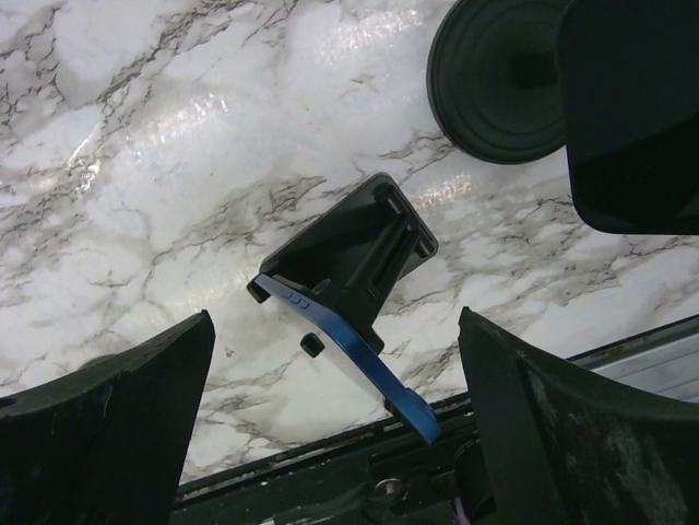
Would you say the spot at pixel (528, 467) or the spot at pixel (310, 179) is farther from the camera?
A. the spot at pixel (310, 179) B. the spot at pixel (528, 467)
A
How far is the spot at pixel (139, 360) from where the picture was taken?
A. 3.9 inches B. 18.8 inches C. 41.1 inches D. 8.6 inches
A
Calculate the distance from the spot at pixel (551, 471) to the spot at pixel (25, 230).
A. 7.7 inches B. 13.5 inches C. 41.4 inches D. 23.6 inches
B
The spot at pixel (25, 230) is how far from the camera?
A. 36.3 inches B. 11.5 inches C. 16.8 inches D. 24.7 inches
B
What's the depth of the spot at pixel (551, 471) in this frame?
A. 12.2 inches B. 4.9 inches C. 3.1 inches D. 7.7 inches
C
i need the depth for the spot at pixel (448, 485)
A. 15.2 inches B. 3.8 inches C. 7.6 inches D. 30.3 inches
A
